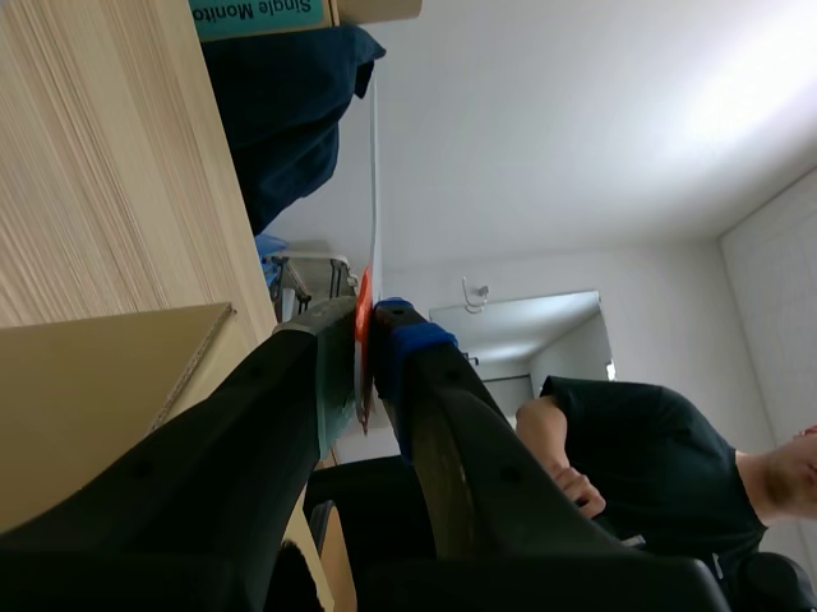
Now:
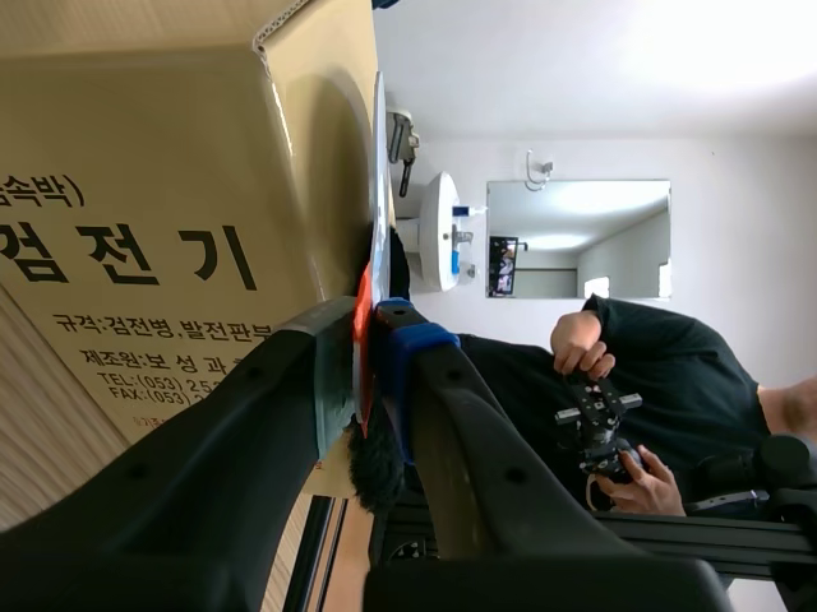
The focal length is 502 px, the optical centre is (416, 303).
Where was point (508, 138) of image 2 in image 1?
[442, 267]
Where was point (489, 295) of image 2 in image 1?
hidden
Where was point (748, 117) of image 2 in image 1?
[652, 226]
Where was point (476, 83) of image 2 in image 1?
[405, 224]
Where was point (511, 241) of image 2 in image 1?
hidden
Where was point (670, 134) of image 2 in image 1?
[589, 247]
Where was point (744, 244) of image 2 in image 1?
[677, 337]
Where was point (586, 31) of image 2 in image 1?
[496, 173]
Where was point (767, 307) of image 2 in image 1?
[713, 395]
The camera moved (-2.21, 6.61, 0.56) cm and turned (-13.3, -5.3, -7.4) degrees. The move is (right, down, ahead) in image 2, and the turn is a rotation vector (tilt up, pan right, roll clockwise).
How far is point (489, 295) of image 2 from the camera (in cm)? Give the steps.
Same point in image 1: hidden, so can't triangulate
Depth by eye ≈ 250.3 cm
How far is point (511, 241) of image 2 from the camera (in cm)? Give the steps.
Same point in image 1: hidden, so can't triangulate
Depth by eye ≈ 255.7 cm
